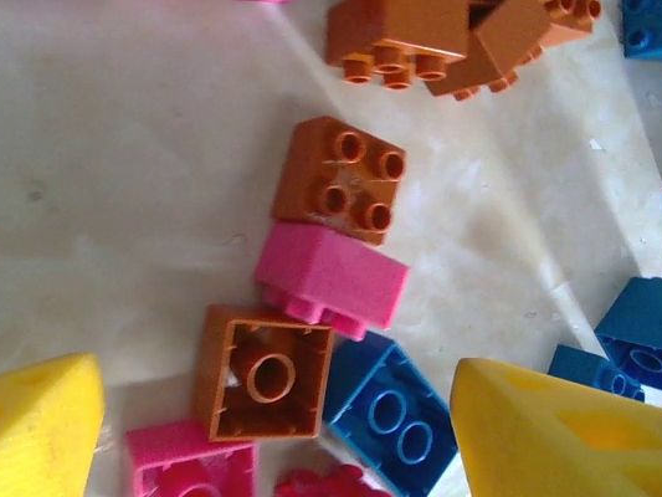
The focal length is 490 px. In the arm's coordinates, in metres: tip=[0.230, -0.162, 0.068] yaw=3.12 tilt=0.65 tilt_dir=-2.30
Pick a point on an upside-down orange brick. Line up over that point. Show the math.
Upside-down orange brick: pixel (262, 369)
Going straight down, the gripper lands at: (209, 335)
Gap right in the picture ≈ 0.016 m
Gap up in the picture ≈ -0.012 m
Picture right, in the arm's axes = (cos(yaw), sin(yaw)) = (cos(3.12), sin(3.12)) = (-1.000, 0.022)
Picture up, in the arm's axes = (-sin(yaw), cos(yaw)) = (-0.022, -1.000)
Move = gap right × picture right + gap up × picture up = 0.016 × (-1.000, 0.022) + (-0.012) × (-0.022, -1.000) = (-0.016, 0.012) m
New position = tip + move = (0.230, -0.162) + (-0.016, 0.012) = (0.214, -0.150) m
Distance to move = √((-0.016)² + 0.012²) = 0.02000 m
Already lined up (within 0.02 m)? 0.02000 ≥ 0.02, so no
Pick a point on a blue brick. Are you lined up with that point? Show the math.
Blue brick: pixel (389, 403)
Going straight down, the gripper lands at: (209, 335)
Gap right in the picture ≈ 0.058 m
Gap up in the picture ≈ -0.026 m
Picture right, in the arm's axes = (cos(yaw), sin(yaw)) = (cos(3.12), sin(3.12)) = (-1.000, 0.022)
Picture up, in the arm's axes = (-sin(yaw), cos(yaw)) = (-0.022, -1.000)
Move = gap right × picture right + gap up × picture up = 0.058 × (-1.000, 0.022) + (-0.026) × (-0.022, -1.000) = (-0.057, 0.027) m
New position = tip + move = (0.230, -0.162) + (-0.057, 0.027) = (0.173, -0.135) m
Distance to move = √((-0.057)² + 0.027²) = 0.063 m
Lined up (within 0.02 m)? 0.063 ≥ 0.02, so no
